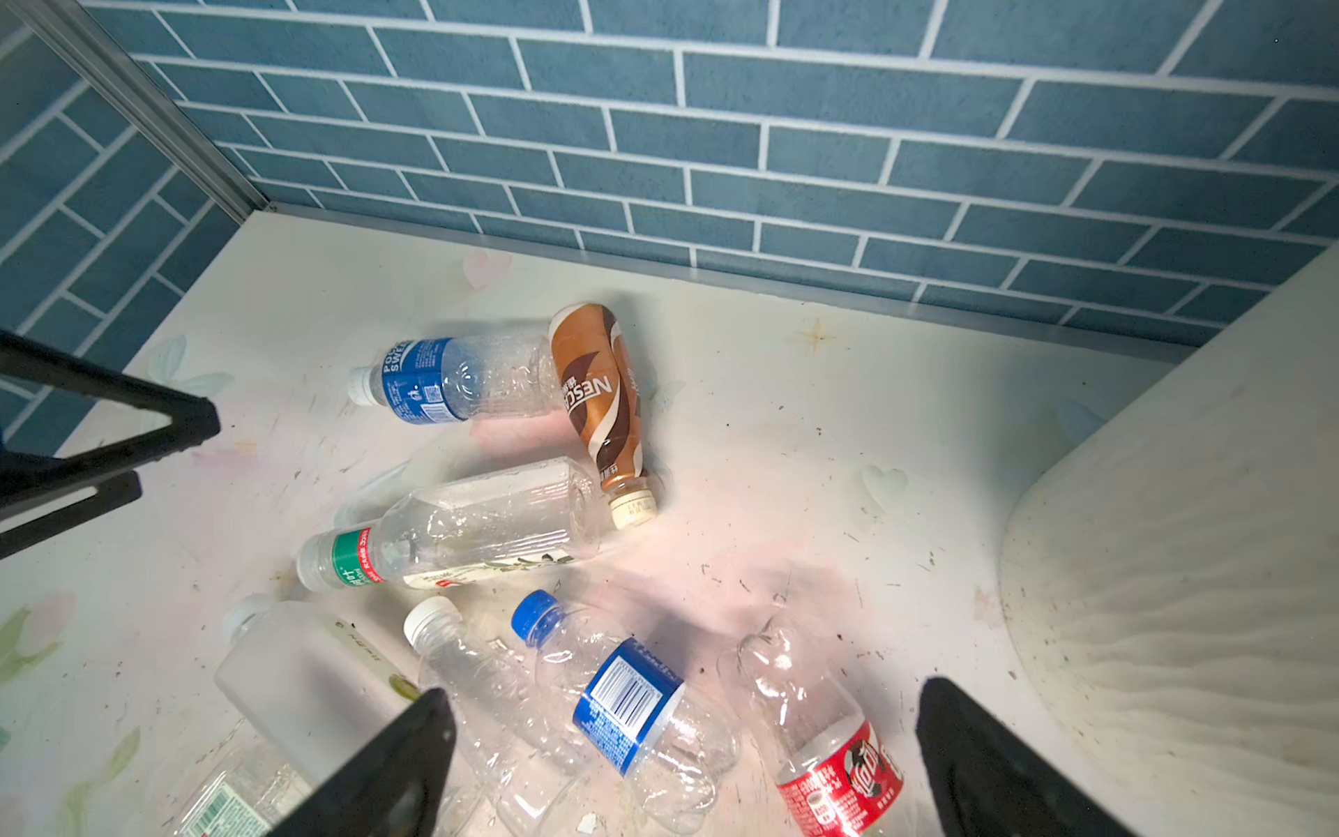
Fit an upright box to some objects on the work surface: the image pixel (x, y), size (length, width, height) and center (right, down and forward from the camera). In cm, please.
clear plastic bottle: [674, 746]; [15.7, 6.2, 5.6]; [-3.2, 15.7, 28.8] cm
clear plastic bottle: [547, 513]; [21.1, 5.8, 6.7]; [-15.1, 8.3, 33.4] cm

